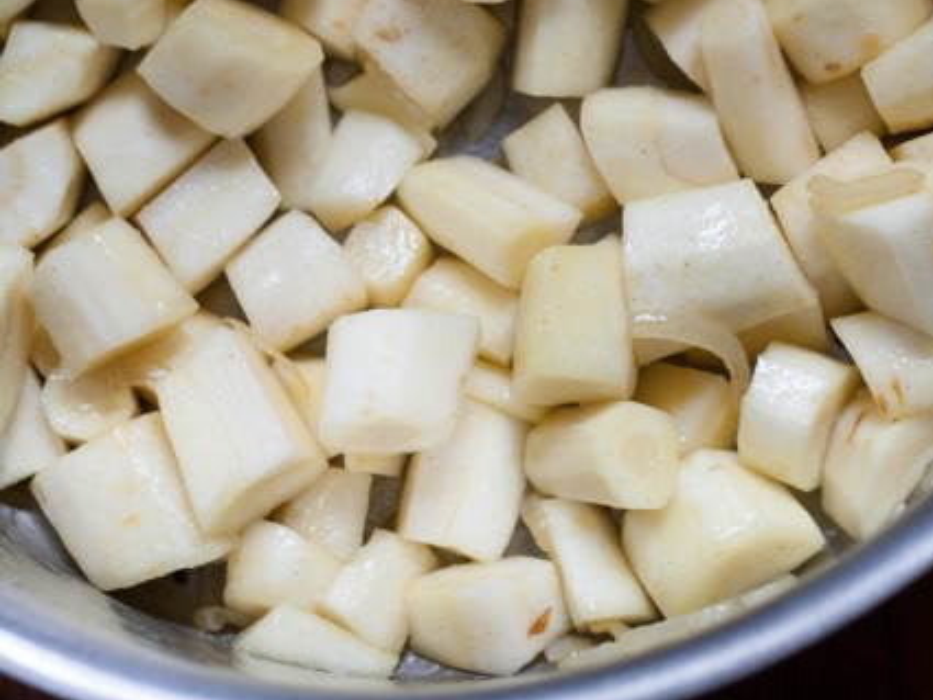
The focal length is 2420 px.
Q: Jaw opening for the pale yellow vegetable piece @ (x=124, y=507) in centimetres?
A: About 2.6 cm across.
Q: Determine whether the parsnip cube @ (x=235, y=433) is narrower than 4 cm. Reply YES or NO.
A: YES
Q: I'd like to know the distance between the parsnip cube @ (x=235, y=433) and the pale yellow vegetable piece @ (x=124, y=507). I need it in centimetres.
A: It comes to 2.4 cm.
